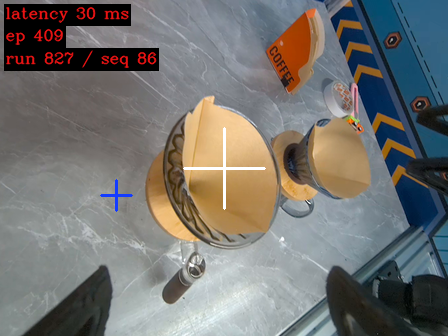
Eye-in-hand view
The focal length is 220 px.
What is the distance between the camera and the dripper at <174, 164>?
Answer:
15.5 cm
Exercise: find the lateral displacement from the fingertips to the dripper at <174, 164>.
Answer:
2.9 cm left
